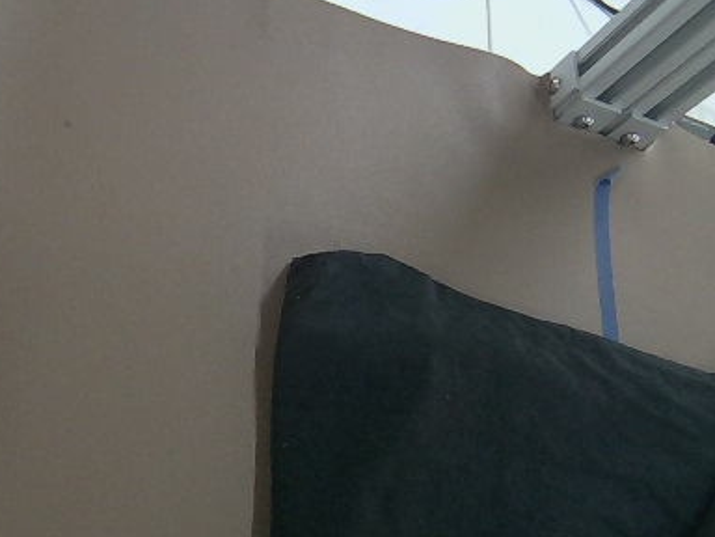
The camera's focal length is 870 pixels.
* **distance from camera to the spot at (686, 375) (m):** 0.447
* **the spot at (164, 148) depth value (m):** 0.375
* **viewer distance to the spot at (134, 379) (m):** 0.326
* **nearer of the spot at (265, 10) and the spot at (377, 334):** spot at (377, 334)
